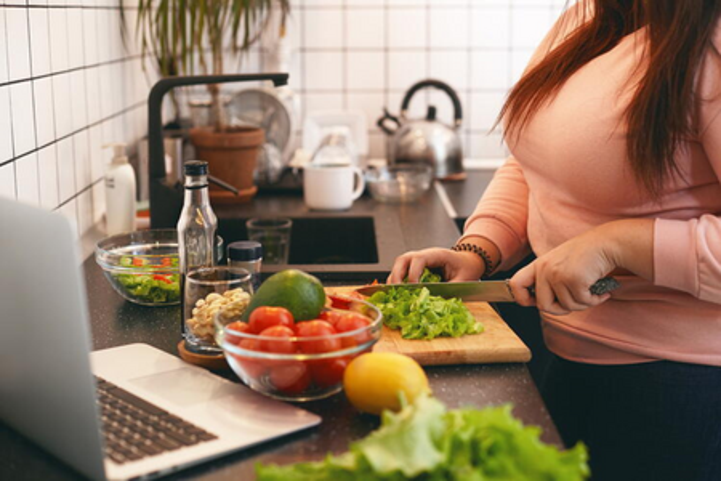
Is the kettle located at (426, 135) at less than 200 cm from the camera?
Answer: nope
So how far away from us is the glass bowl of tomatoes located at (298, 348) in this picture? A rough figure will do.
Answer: 153 cm
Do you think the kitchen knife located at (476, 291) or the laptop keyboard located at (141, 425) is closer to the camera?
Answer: the laptop keyboard
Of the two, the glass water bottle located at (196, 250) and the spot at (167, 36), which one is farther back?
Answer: the spot at (167, 36)
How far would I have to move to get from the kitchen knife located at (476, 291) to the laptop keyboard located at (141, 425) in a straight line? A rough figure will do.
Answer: 52 cm
